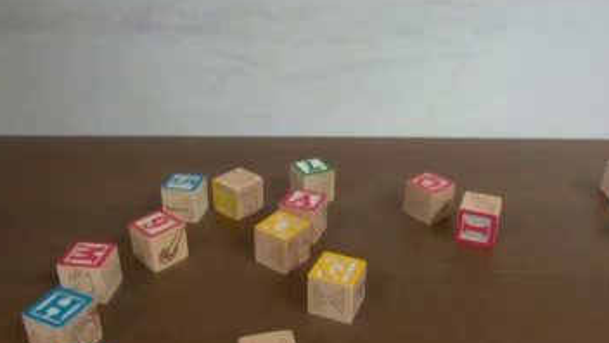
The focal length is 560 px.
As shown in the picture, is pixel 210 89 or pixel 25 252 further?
pixel 210 89

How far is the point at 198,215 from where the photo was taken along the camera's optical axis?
0.466 m

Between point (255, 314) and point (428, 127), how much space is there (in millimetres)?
344

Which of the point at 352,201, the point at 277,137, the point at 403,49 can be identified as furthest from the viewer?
the point at 277,137

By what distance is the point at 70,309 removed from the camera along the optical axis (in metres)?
0.322

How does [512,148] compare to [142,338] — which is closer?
[142,338]

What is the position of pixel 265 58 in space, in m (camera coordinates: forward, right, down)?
(0.593, -0.040, -0.117)

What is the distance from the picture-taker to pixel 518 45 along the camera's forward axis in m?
0.588

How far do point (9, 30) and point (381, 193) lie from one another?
40.7cm

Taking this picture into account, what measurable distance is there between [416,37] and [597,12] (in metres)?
0.185

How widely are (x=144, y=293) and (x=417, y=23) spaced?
0.378m

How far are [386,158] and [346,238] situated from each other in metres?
0.161

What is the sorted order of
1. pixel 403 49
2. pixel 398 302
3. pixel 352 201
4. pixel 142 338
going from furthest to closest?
pixel 403 49 > pixel 352 201 > pixel 398 302 > pixel 142 338

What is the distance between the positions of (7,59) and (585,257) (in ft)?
1.905

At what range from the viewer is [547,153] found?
59.9cm

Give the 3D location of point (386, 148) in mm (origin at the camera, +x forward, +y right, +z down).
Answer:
(609, 89, -24)

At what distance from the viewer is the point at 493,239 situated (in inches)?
17.00

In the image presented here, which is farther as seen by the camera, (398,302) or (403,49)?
(403,49)

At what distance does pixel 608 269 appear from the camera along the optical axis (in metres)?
0.412

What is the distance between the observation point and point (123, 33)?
58.2 cm

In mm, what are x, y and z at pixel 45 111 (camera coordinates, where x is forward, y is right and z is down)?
(619, -281, -64)

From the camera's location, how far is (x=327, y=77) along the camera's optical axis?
0.603m

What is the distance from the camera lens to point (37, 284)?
1.287 feet
